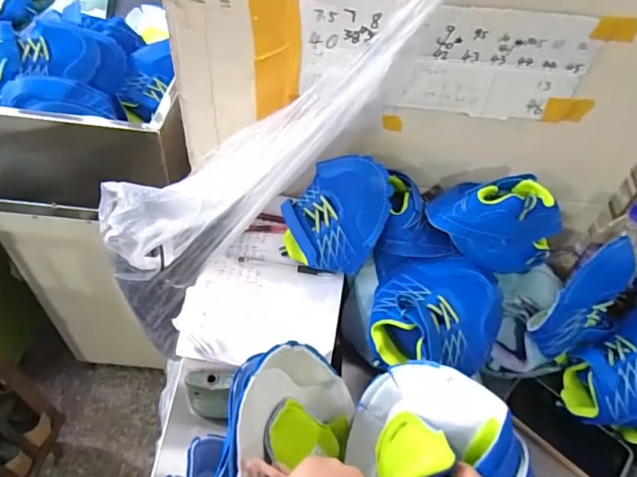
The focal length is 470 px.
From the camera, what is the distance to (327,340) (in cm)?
58.8

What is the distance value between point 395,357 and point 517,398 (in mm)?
298

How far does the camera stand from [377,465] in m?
0.457

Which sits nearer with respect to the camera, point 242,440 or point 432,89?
point 242,440

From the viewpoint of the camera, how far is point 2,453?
96.6cm

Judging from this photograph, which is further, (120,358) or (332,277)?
(120,358)

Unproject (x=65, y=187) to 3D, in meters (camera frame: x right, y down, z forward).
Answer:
(-0.585, -0.117, 1.077)

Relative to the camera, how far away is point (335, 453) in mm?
506

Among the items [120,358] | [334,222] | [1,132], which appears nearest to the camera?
[334,222]

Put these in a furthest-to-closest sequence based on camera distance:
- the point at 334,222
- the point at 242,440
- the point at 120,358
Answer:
the point at 120,358, the point at 334,222, the point at 242,440

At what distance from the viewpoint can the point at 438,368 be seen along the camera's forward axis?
46.1 centimetres

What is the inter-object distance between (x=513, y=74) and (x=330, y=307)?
0.375 m

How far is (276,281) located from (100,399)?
3.367 ft

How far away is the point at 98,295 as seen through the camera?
1.165 m

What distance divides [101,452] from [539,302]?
1.217 m

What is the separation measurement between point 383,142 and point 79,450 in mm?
1210

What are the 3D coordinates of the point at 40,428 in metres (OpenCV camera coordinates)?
(-0.627, 0.428, 1.050)

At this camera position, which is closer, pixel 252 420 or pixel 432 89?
pixel 252 420

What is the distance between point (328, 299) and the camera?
2.031 feet

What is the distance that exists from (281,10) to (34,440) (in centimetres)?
105.9

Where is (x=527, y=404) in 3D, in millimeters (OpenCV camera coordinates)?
(329, 262, 733)

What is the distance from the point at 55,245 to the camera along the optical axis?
103.6cm

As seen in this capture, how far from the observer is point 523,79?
58.5cm
